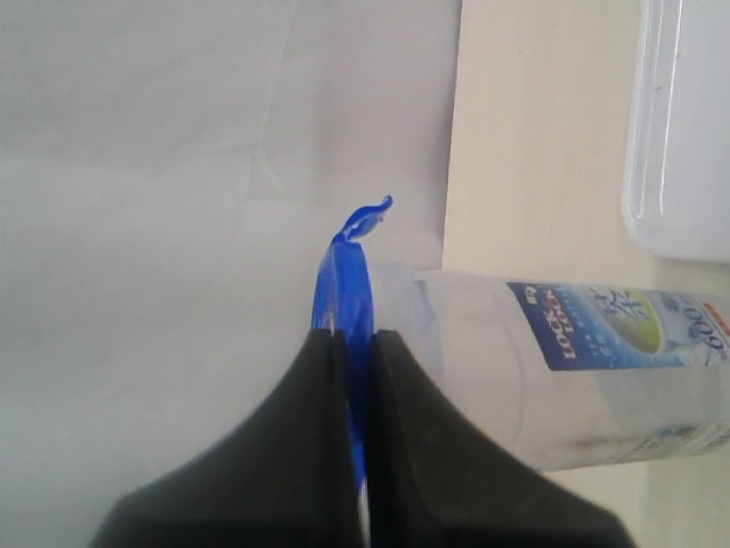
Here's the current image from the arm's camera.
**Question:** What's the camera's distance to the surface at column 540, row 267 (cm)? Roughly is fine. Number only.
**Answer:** 38

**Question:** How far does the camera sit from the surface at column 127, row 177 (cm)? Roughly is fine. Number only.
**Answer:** 45

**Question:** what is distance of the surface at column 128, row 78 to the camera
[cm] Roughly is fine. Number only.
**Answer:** 45

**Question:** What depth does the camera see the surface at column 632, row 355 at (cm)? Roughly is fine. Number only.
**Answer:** 20

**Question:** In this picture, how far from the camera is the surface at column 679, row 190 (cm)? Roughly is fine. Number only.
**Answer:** 27

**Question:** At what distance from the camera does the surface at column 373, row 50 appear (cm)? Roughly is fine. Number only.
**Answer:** 50

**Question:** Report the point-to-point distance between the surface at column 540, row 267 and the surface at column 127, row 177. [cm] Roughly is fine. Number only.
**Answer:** 32

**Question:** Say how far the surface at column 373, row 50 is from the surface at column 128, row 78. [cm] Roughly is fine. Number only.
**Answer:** 21

